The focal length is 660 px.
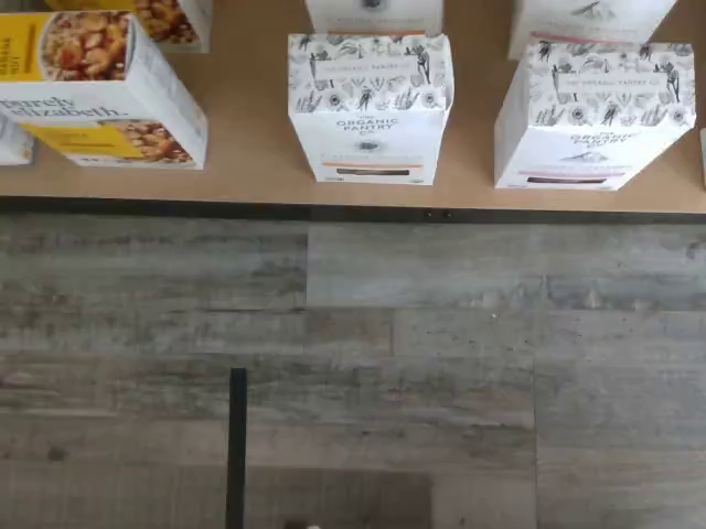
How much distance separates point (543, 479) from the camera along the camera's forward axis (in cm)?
69.1

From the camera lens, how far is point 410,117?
1.672ft

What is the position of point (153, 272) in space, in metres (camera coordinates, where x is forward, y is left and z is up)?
(0.753, 0.235, 0.004)

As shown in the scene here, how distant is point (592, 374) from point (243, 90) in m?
0.474

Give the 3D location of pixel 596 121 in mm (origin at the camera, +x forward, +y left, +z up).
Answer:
(492, -172, 114)

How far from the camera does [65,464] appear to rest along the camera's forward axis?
0.725m

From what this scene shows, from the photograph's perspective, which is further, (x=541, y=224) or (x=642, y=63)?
(x=541, y=224)

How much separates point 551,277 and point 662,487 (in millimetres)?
241

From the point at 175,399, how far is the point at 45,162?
0.284 metres

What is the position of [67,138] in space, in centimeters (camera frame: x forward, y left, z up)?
(60.1, 26.4, 12.4)

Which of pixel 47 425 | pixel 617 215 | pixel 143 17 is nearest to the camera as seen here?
pixel 143 17

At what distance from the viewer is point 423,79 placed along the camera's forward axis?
0.495m

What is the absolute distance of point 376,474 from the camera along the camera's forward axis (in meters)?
0.704

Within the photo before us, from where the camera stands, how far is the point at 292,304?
0.737 m

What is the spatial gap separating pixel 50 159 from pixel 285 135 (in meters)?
0.245

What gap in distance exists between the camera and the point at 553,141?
1.711 feet

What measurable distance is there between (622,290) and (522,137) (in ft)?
0.926

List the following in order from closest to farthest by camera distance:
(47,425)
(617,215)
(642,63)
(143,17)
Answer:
1. (642,63)
2. (143,17)
3. (617,215)
4. (47,425)

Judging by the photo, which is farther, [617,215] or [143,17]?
[617,215]

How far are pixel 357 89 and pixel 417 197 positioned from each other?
195 mm

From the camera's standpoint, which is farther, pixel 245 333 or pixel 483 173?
pixel 245 333

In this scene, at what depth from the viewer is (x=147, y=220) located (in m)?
0.764

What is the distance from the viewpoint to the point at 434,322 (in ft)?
2.379
